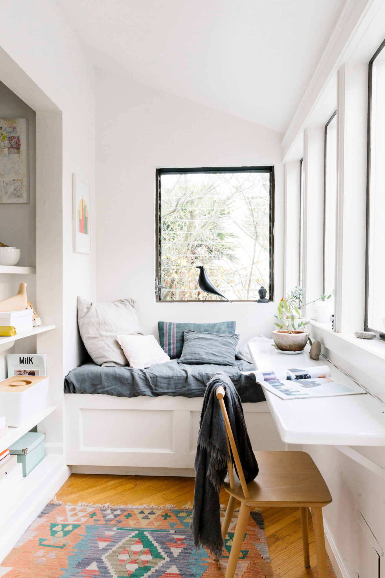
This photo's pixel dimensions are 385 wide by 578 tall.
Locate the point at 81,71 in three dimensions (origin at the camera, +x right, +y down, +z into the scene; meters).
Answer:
(-0.80, -1.57, 2.59)

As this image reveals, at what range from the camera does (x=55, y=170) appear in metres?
2.22

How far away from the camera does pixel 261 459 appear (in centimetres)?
157

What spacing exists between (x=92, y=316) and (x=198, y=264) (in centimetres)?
102

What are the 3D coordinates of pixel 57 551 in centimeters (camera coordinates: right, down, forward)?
(-62, 120, 164)

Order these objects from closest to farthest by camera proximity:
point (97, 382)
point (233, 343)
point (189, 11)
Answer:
point (189, 11), point (97, 382), point (233, 343)

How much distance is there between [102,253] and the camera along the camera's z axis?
2.99 metres

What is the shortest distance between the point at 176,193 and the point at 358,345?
6.98 ft

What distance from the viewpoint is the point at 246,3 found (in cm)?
170

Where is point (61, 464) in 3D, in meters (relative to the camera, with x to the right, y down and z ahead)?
(-0.82, 1.10, 2.23)

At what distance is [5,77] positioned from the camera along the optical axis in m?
1.80

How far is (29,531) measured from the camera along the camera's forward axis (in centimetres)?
177

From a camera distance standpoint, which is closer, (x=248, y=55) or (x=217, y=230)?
(x=248, y=55)

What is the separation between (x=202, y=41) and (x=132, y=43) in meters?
0.55

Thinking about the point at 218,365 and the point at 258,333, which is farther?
the point at 258,333

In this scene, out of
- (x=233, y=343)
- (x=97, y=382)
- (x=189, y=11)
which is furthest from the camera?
(x=233, y=343)

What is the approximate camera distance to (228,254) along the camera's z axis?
121 inches

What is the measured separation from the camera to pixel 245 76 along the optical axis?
7.53ft

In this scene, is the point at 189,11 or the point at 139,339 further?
the point at 139,339

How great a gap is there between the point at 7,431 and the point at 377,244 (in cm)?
196

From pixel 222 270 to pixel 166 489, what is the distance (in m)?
1.70

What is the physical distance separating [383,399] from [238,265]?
1.95 metres

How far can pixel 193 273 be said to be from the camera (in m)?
3.09
